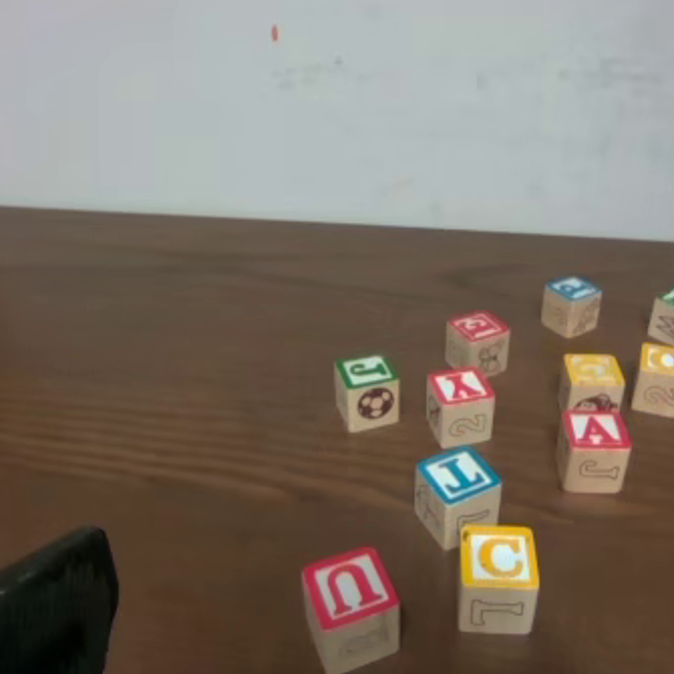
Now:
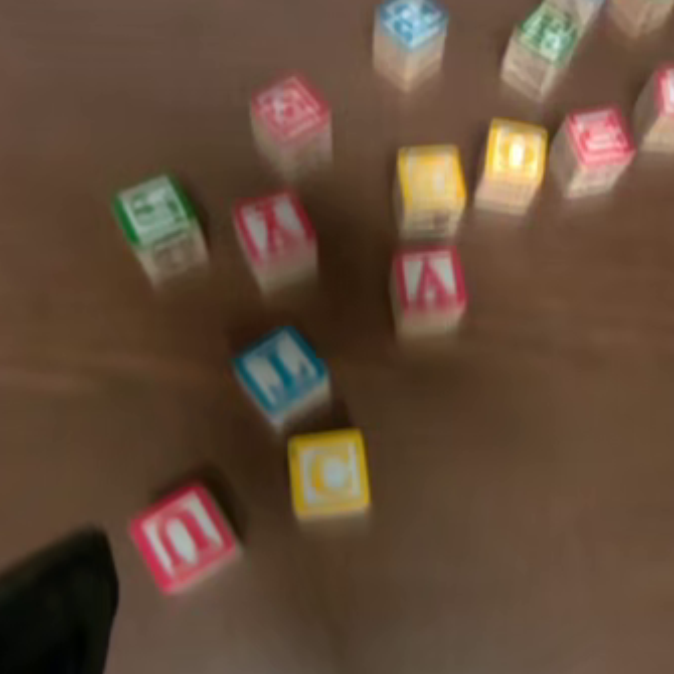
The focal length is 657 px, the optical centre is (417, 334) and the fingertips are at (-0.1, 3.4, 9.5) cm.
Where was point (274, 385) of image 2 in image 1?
[451, 485]
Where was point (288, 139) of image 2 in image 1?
[476, 338]
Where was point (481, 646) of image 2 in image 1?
out of view
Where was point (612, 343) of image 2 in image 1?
out of view
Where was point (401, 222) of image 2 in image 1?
[566, 403]
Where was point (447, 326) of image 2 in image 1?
[613, 481]
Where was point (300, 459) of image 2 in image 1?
[472, 543]
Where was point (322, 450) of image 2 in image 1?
[494, 539]
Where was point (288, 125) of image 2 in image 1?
[477, 330]
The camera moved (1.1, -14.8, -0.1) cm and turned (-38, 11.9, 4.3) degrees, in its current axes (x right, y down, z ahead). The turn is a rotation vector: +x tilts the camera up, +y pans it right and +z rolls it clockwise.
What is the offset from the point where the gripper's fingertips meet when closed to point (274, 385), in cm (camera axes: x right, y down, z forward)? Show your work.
Match in image 1: (451, 485)
Lens distortion: small
With the camera's turn undone = (451, 485) rotated by (38, -11.9, -4.3) degrees = (300, 27)
Shift in y = 27 − 385 = -358 px
Pixels from centre = 27 − 334 = -307 px
Depth = (focal length × move down − pixels from centre × move ahead) / shift = (657 × (-14.8) − (-307) × (-0.1)) / (-358) = (-9723.6 − 30.7) / (-358) = -9754.3 / (-358) = 27.2 cm
Right of the camera = (x − centre x) × depth / focal length = (274 − 417) × 27.2 / 657 = -5.9 cm
Down from the camera = (y − centre y) × depth / focal length = (385 − 334) × 27.2 / 657 = 2.1 cm
Offset = (right, down, depth) − fingertips = (-5.9, 2.1, 27.2) − (-0.1, 3.4, 9.5) = (-5.8, -1.3, 17.7) cm
Between the fingers? no
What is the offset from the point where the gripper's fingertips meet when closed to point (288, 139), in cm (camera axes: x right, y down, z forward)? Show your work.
Match in image 1: (476, 338)
Lens distortion: small
With the camera's turn undone = (476, 338) rotated by (38, -11.9, -4.3) degrees = (311, -176)
Shift in y = -176 − 139 = -315 px
Pixels from centre = -176 − 334 = -510 px
Depth = (focal length × move down − pixels from centre × move ahead) / shift = (657 × (-14.8) − (-510) × (-0.1)) / (-315) = (-9723.6 − 51) / (-315) = -9774.6 / (-315) = 31.0 cm
Right of the camera = (x − centre x) × depth / focal length = (288 − 417) × 31.0 / 657 = -6.1 cm
Down from the camera = (y − centre y) × depth / focal length = (139 − 334) × 31.0 / 657 = -9.2 cm
Offset = (right, down, depth) − fingertips = (-6.1, -9.2, 31.0) − (-0.1, 3.4, 9.5) = (-6.0, -12.6, 21.5) cm
Between the fingers? no
